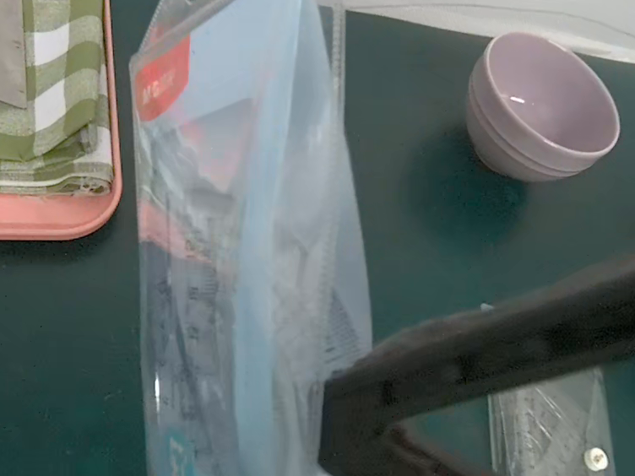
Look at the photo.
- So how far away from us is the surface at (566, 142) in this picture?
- Approximately 17.9 in.
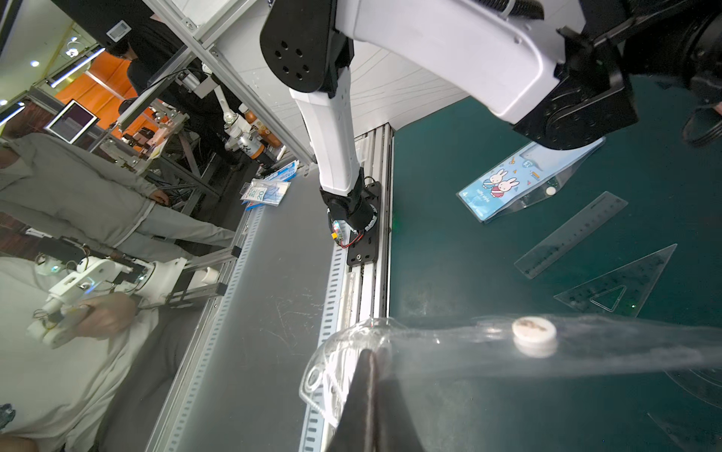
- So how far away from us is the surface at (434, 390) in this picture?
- Approximately 13.7 in.
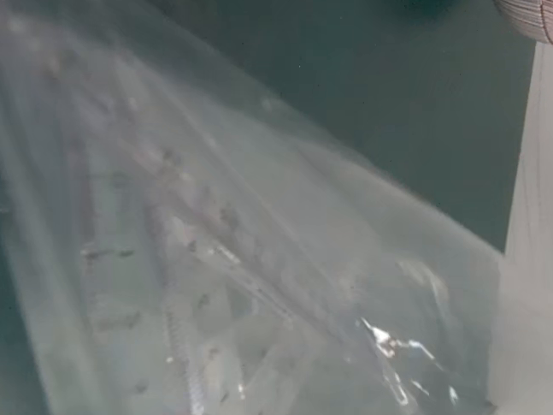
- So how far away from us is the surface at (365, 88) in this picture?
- Approximately 11.4 in.
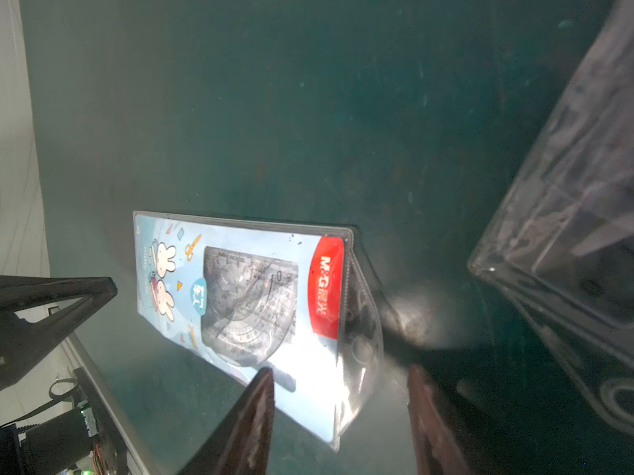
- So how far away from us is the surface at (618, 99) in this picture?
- Approximately 2.2 in.
